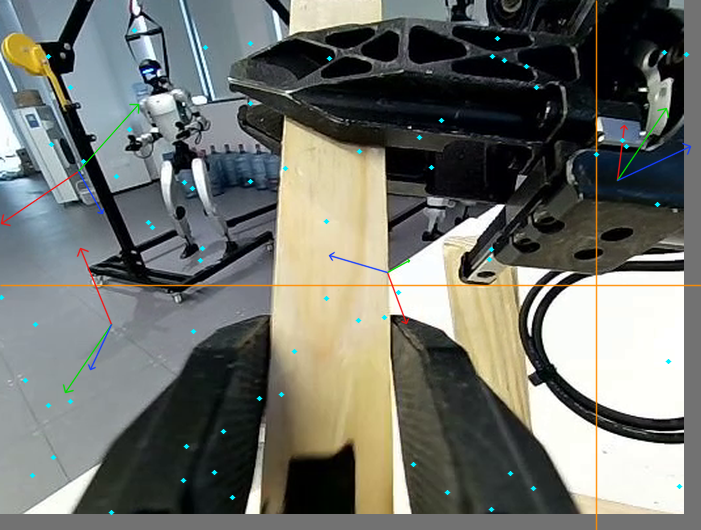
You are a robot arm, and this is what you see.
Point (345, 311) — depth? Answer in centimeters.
Its depth is about 9.3 cm.
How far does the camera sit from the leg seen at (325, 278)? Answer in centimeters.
The camera is 9.6 cm from the leg seen at (325, 278).
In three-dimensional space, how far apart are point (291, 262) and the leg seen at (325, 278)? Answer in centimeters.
Close to 1.0 cm.
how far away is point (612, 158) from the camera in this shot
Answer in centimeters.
Maybe 8.6 cm.
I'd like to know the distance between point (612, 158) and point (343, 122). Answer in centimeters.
approx 6.0 cm
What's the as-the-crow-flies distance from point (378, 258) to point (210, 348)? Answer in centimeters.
It's about 4.4 cm.
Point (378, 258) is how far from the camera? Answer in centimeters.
The camera is 9.8 cm from point (378, 258).
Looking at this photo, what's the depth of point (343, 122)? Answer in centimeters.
10.4 cm or so.
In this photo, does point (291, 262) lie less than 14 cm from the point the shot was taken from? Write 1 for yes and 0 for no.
1
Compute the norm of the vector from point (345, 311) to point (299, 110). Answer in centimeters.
I'd say 5.5 cm.
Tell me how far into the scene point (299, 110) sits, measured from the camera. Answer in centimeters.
That's 10.9 cm.
